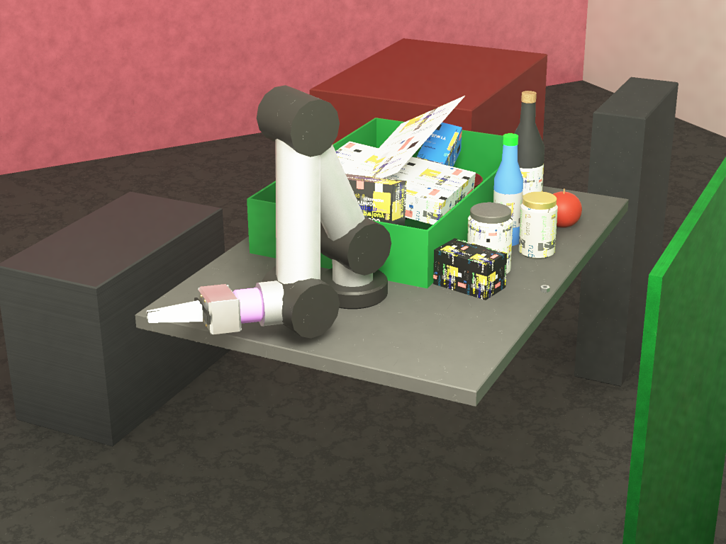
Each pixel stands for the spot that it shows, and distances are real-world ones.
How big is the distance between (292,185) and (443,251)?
382 mm

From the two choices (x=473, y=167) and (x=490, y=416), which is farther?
(x=490, y=416)

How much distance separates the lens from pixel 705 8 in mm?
6025

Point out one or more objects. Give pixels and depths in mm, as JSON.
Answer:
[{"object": "box", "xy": [470, 268], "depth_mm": 2351}, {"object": "jar", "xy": [538, 225], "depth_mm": 2491}]

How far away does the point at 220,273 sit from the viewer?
8.116 ft

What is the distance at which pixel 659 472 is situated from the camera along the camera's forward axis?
2.103 m

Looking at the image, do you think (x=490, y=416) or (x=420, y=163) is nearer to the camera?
(x=420, y=163)

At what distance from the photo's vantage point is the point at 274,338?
7.275 feet

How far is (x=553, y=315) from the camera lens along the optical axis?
4317 millimetres

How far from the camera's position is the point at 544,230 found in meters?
2.496

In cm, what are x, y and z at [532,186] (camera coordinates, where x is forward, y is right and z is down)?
(259.8, 35.4, -17.9)

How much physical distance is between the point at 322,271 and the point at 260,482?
3.632 feet

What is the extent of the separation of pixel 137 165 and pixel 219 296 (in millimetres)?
3762

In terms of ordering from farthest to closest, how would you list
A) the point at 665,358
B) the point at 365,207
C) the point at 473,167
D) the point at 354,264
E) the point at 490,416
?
1. the point at 490,416
2. the point at 473,167
3. the point at 365,207
4. the point at 354,264
5. the point at 665,358

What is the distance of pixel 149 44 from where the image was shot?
18.885 ft

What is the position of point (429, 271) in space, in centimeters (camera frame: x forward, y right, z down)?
(240.1, 12.9, -0.1)

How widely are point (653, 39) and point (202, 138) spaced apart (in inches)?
93.36

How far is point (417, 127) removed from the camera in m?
2.726
